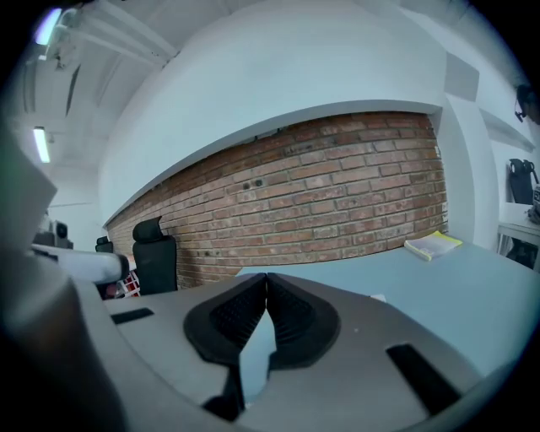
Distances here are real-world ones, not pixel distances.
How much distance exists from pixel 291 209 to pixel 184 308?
0.572m

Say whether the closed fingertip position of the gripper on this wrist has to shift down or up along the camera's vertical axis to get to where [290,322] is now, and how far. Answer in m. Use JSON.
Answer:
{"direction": "down", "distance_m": 0.026}

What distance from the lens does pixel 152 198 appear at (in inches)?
37.18

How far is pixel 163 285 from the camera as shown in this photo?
660mm

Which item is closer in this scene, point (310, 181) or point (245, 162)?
point (310, 181)

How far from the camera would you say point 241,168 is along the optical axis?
64.8 cm

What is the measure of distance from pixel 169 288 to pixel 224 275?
0.411m

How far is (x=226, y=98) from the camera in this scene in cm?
48.0

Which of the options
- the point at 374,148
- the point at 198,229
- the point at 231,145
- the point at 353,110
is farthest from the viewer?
the point at 198,229

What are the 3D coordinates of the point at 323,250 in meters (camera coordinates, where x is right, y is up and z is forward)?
(0.261, -0.179, 0.572)

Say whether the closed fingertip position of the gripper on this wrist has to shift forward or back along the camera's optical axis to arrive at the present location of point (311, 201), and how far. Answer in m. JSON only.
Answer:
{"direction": "forward", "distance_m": 0.461}

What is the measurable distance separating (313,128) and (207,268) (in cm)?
106.2

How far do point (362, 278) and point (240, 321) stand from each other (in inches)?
20.46

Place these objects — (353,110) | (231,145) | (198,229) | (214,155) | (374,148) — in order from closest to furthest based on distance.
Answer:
(353,110), (374,148), (231,145), (214,155), (198,229)

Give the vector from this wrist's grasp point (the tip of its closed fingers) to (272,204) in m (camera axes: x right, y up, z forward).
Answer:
(0.025, 0.094, 0.515)

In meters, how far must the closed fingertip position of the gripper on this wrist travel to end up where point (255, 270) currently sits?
0.592

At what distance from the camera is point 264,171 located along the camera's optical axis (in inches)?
24.24

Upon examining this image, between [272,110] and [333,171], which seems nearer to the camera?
[272,110]

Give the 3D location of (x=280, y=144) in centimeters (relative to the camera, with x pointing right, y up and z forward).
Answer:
(5.5, 33.3, 57.6)

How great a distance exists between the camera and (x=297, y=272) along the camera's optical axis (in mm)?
550

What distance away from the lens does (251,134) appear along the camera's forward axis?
537 millimetres

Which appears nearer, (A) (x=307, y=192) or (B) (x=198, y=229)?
(A) (x=307, y=192)

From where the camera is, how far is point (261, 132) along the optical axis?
53.3 cm

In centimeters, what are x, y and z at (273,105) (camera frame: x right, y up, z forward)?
(1.8, 43.9, 42.7)

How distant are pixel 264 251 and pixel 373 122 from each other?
2.807ft

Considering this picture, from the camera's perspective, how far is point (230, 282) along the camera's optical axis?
92 millimetres

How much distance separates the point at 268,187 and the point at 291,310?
0.578 meters
